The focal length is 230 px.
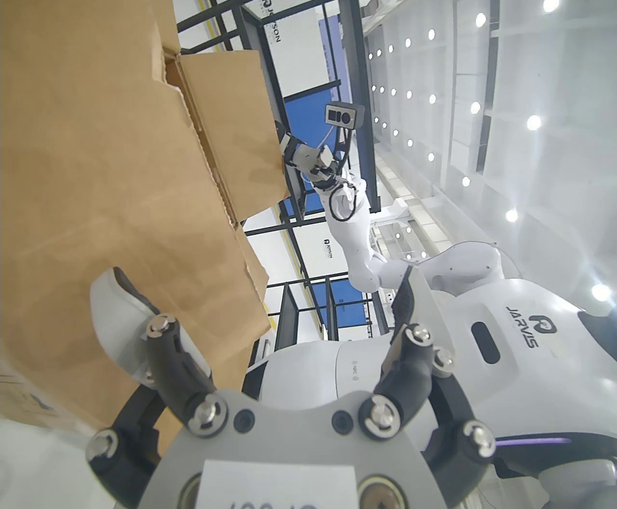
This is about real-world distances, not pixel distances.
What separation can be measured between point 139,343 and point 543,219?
5442 millimetres

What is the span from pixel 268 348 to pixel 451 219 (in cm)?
447.7

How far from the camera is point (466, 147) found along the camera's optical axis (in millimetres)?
4377

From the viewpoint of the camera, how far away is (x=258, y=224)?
2.753m

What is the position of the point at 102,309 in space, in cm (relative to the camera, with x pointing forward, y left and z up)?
(7.5, 6.5, -1.7)

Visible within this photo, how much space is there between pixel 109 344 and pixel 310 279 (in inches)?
68.59

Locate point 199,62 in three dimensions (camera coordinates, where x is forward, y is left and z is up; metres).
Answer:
(0.281, 0.122, 0.250)

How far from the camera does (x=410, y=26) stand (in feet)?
14.342

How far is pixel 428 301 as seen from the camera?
0.334ft

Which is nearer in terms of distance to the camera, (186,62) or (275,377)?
(186,62)

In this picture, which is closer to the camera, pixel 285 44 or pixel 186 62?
pixel 186 62

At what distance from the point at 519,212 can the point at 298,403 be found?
17.680ft

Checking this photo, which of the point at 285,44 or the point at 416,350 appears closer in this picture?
the point at 416,350

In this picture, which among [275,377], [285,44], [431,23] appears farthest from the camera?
[431,23]

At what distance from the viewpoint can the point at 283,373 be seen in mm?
533

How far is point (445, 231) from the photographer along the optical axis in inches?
180.88

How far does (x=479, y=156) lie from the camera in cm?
428.0

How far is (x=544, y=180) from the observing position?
10.895 feet

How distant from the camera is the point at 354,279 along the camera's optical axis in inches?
26.08

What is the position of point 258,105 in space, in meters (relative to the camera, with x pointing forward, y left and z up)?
(0.349, 0.056, 0.237)

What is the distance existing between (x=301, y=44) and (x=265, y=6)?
0.456 m

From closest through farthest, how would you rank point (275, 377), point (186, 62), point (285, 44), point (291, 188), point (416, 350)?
point (416, 350), point (186, 62), point (275, 377), point (291, 188), point (285, 44)

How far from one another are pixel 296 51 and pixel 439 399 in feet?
10.075
